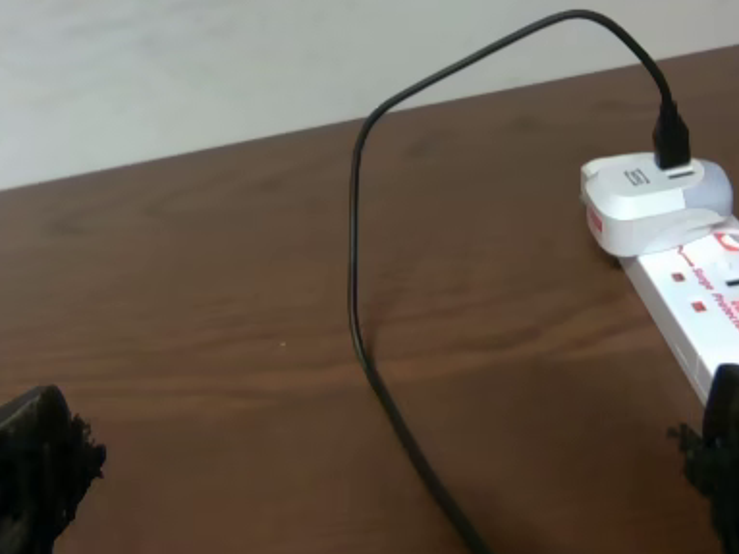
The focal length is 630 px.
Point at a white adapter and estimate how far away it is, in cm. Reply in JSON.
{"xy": [655, 207], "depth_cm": 31.6}
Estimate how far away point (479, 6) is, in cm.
57.1
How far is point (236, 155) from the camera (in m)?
0.612
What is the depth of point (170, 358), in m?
0.375
